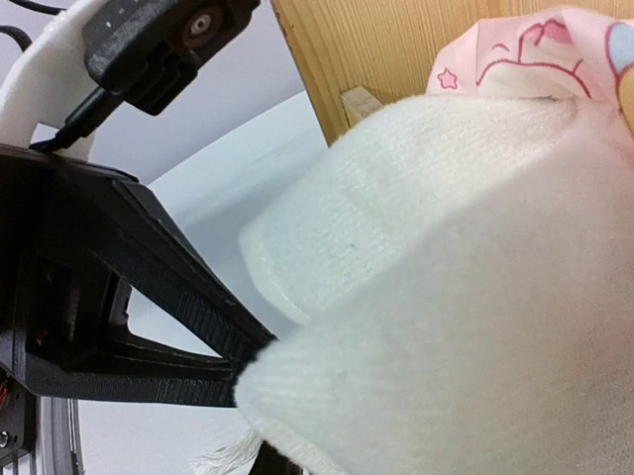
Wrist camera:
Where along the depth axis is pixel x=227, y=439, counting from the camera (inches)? 5.8 inches.
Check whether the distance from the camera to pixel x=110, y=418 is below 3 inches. No.
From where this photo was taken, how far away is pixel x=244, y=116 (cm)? 39.6 centimetres.
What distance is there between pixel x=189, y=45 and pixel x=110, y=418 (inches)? 8.6 inches.
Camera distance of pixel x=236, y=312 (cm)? 8.5 centimetres.
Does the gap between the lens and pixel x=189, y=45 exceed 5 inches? No.
